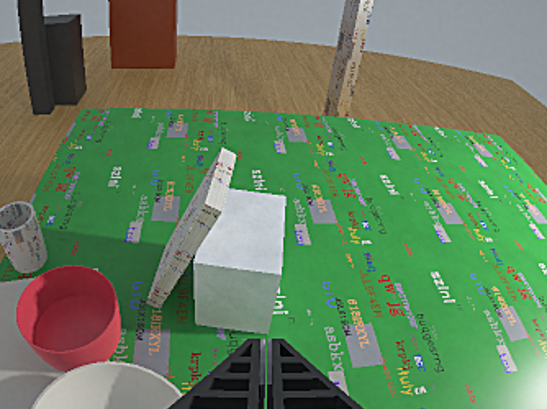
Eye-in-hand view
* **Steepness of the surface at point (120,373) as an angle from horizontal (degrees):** 57
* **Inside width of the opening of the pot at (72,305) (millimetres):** 111
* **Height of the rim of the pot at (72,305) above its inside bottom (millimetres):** 48
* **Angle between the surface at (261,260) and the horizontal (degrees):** 0
